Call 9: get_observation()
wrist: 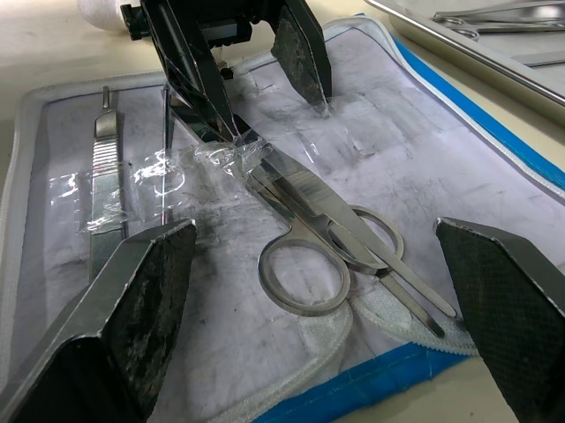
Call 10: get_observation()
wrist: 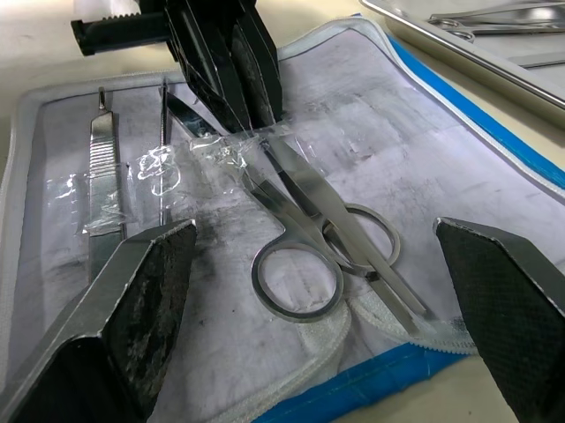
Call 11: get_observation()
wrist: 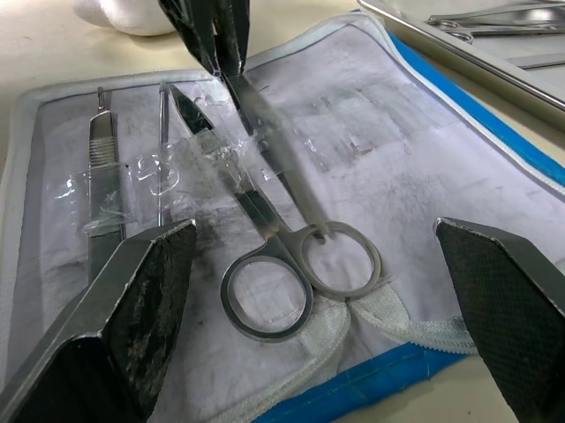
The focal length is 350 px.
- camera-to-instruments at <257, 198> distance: 11.5 centimeters
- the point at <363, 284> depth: 9.6 centimeters
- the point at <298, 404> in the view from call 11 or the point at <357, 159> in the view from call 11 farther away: the point at <357, 159> in the view from call 11
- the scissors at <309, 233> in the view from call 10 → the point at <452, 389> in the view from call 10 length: 5.5 centimeters
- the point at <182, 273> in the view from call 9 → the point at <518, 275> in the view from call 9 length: 7.2 centimeters
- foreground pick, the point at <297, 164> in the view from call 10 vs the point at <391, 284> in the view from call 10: the point at <391, 284> in the view from call 10
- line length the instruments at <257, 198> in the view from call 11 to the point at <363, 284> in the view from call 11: 4.4 centimeters
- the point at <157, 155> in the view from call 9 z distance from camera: 13.1 centimeters
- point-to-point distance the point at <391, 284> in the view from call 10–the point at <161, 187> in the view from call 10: 8.0 centimeters
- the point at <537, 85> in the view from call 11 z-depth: 14.2 centimeters
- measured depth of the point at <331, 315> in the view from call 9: 9.1 centimeters
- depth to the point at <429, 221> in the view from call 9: 11.1 centimeters
